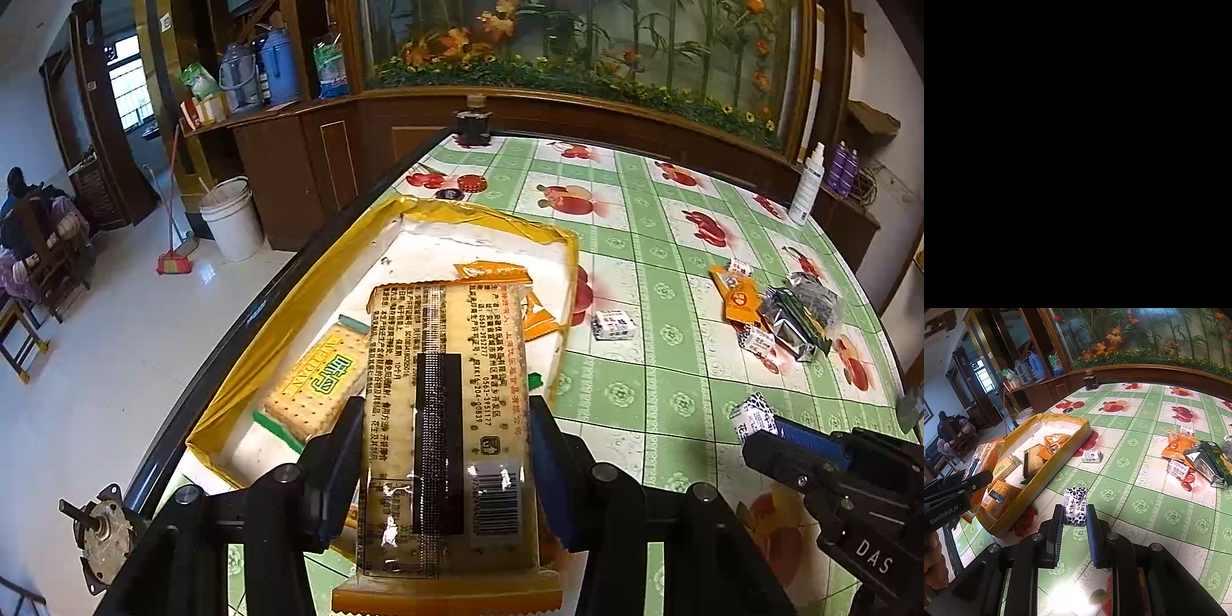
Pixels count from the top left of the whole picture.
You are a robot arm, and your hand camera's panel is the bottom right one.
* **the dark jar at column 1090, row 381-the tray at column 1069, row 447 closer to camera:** the tray
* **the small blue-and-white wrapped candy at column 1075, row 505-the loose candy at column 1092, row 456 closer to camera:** the small blue-and-white wrapped candy
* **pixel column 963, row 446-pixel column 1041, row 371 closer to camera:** pixel column 1041, row 371
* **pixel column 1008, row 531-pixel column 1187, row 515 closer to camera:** pixel column 1187, row 515
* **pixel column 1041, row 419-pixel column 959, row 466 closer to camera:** pixel column 1041, row 419
